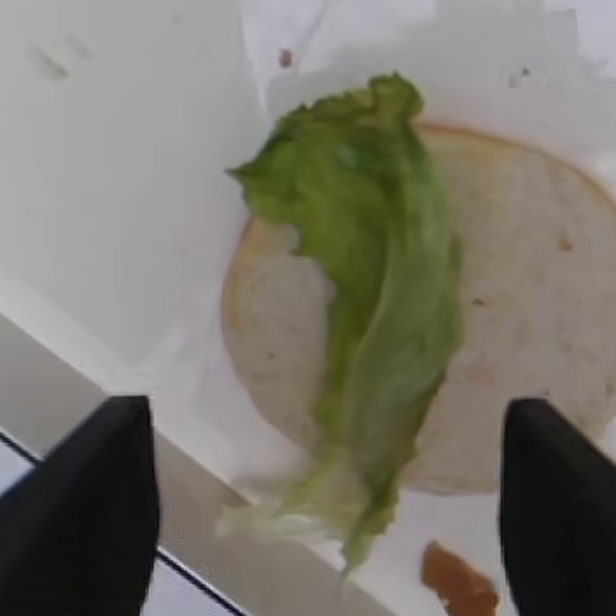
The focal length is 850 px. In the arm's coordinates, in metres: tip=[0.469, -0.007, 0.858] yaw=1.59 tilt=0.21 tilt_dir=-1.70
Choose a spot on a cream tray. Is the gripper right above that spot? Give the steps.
Cream tray: at (28, 188)
Spot straight below the gripper: (371, 336)
Error right in the picture ≈ -0.090 m
Error up in the picture ≈ 0.011 m
Picture right, in the arm's axes = (cos(yaw), sin(yaw)) = (cos(1.59), sin(1.59)) = (-0.019, 1.000)
Picture up, in the arm's axes = (-sin(yaw), cos(yaw)) = (-1.000, -0.019)
Move = error right · picture right + error up · picture up = -0.090 · (-0.019, 1.000) + 0.011 · (-1.000, -0.019) = (-0.009, -0.090) m
New position = tip + move = (0.469, -0.007) + (-0.009, -0.090) = (0.460, -0.097) m
Distance to move = √((-0.009)² + (-0.090)²) = 0.090 m
Lined up (within 0.02 m)? 0.090 ≥ 0.02, so no
